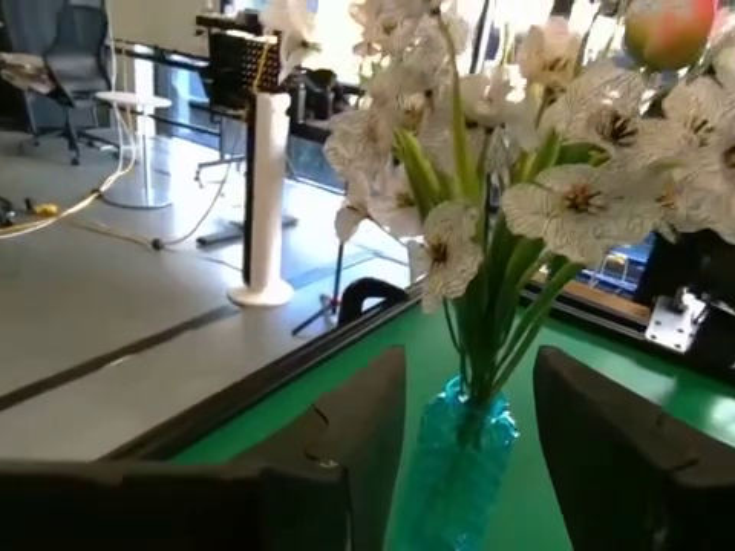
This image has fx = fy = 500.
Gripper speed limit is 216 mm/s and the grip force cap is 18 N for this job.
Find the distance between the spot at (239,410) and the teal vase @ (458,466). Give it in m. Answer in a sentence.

I get 0.23 m.

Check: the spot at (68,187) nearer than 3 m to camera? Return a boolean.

False

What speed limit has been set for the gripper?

The gripper's speed limit is set to 216 mm/s.

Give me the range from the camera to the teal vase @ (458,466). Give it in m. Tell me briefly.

Around 0.26 m.

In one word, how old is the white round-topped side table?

Unknown

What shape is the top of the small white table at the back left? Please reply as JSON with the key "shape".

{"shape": "round"}

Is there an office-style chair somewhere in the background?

Yes, at the upper left.

